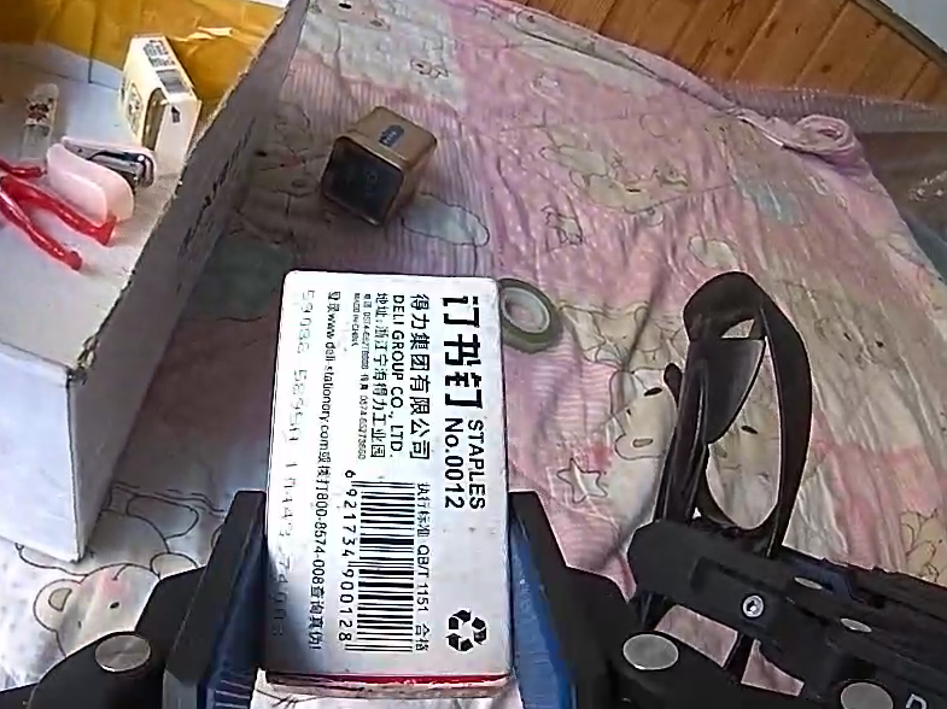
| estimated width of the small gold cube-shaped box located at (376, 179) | 5.5 centimeters |
